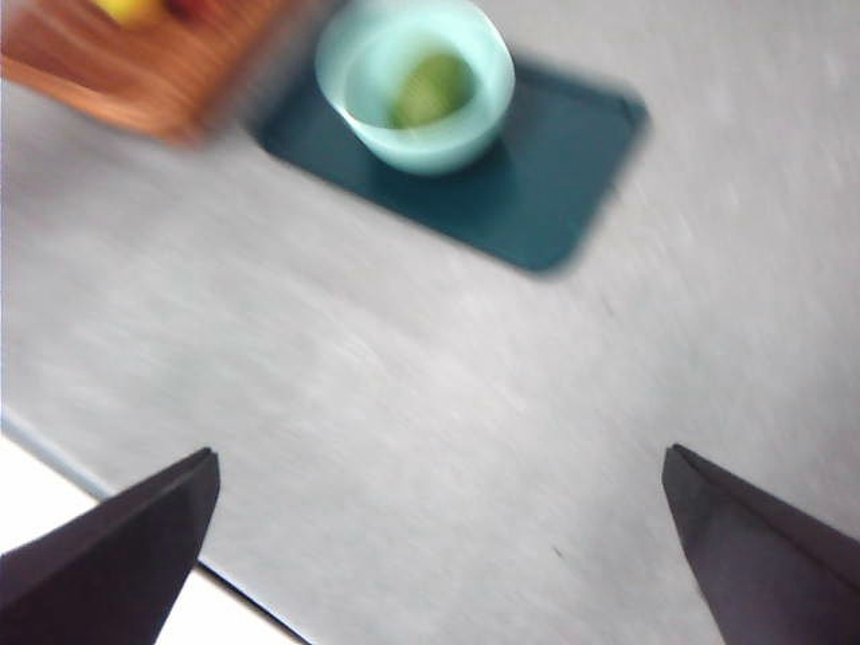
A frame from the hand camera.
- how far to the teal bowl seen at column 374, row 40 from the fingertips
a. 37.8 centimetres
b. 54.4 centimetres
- a
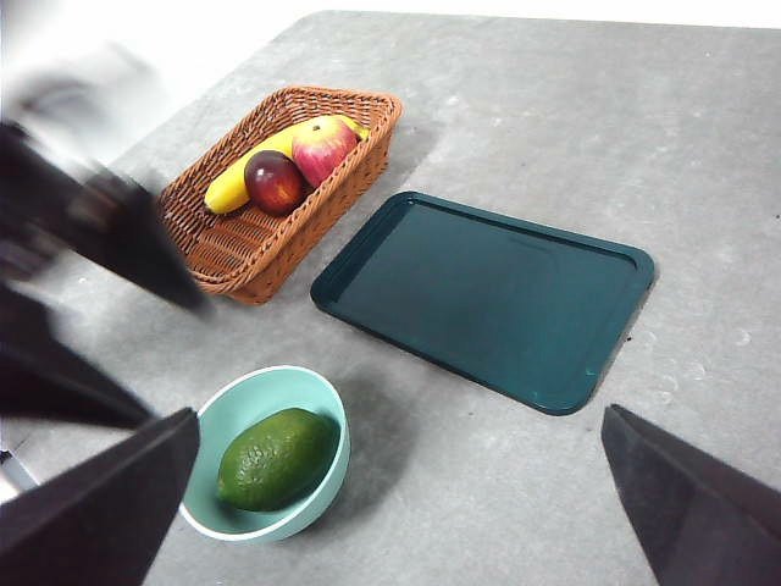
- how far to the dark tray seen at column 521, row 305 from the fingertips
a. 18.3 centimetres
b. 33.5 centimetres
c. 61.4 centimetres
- b
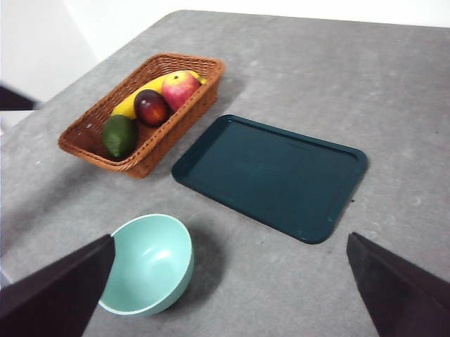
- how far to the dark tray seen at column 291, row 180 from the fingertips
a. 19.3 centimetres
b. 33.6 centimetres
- b
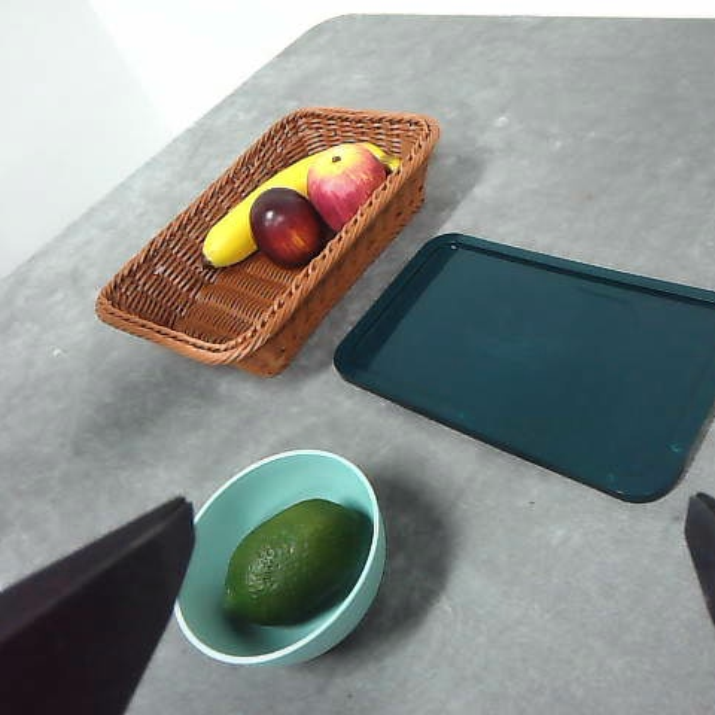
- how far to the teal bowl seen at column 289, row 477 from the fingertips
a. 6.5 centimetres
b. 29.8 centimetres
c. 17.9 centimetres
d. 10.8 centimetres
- b
